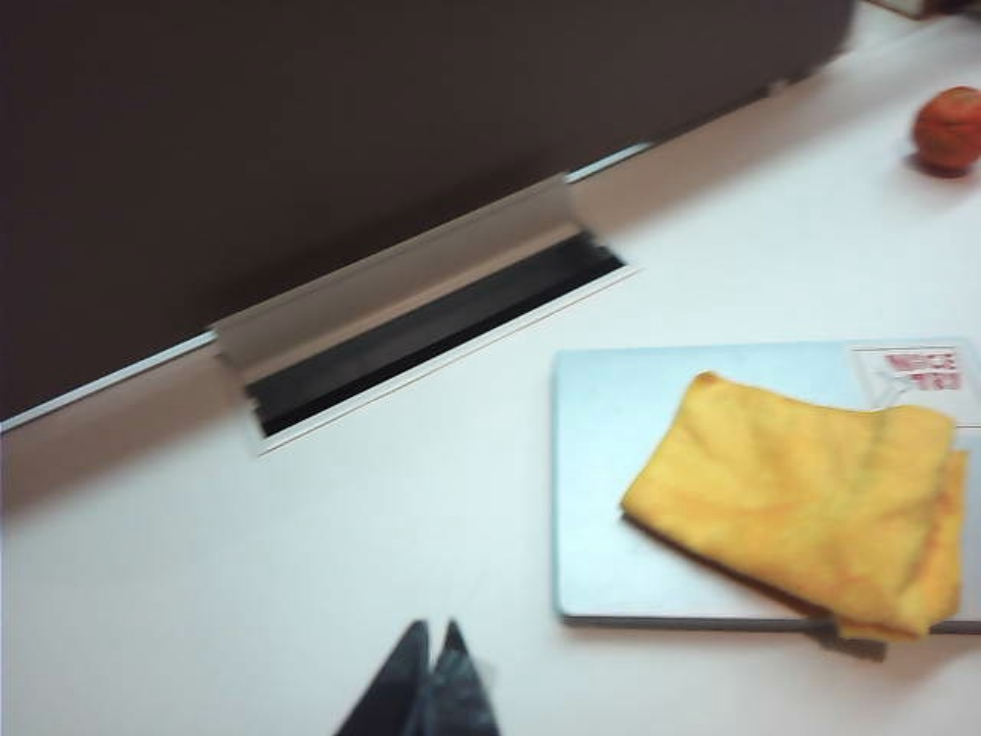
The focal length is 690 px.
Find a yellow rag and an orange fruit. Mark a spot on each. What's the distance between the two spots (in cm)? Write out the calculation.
Yellow rag: at (830, 505), depth ≈ 42.8 cm
Orange fruit: at (948, 121), depth ≈ 66.2 cm
Difference across the image ≈ 38.8 cm
Depth difference = 66.2 - 42.8 = 23.4 cm
Straight-line distance = √(difference across the image² + depth difference²) = √(38.8² + 23.4²) = 45.3 cm
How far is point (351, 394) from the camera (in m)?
0.608
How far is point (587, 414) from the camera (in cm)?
53.8
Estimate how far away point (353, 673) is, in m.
0.453
